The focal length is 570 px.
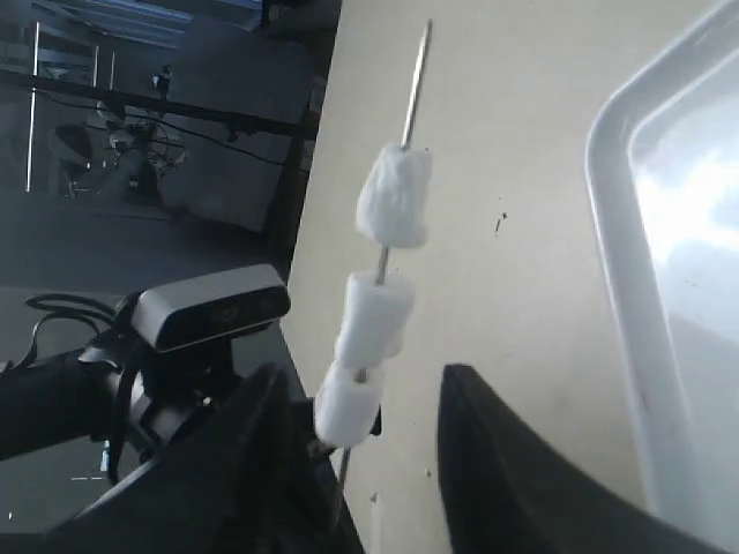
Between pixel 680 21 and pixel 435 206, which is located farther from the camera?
pixel 435 206

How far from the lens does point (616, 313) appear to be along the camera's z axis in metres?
0.247

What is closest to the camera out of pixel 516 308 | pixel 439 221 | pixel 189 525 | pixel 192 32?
pixel 189 525

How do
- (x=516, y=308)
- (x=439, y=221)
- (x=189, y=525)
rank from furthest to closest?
(x=439, y=221)
(x=516, y=308)
(x=189, y=525)

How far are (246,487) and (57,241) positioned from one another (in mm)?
1944

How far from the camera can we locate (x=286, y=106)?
1.790 m

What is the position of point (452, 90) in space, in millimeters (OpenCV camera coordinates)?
(66, -126, 444)

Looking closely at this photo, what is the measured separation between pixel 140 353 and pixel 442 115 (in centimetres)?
28.3

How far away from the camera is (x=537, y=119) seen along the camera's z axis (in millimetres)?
332

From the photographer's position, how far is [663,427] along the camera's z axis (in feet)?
0.724

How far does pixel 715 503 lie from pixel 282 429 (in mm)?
171

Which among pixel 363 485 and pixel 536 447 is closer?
pixel 536 447

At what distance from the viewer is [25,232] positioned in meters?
1.805

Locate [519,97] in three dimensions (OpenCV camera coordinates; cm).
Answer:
(9.4, -9.6, 35.3)

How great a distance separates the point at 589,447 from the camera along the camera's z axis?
260 millimetres

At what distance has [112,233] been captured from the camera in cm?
188.1

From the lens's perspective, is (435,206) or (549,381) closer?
(549,381)

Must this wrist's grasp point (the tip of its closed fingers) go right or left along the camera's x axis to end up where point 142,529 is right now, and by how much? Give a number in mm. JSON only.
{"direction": "left", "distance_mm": 24}

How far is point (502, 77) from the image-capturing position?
0.376 meters

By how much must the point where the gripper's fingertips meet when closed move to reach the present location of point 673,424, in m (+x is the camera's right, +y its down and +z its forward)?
(0.117, 0.033, 0.098)

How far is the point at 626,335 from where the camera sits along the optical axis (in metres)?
0.241

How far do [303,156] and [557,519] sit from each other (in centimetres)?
175.8

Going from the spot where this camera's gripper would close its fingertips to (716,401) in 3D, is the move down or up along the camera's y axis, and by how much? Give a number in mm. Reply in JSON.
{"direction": "down", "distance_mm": 21}

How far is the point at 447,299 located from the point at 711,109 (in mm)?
219

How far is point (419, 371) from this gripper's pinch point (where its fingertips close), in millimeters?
318

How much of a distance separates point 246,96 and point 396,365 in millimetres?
1499

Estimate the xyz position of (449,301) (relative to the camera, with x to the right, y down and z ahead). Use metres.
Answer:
(0.058, 0.035, 0.401)
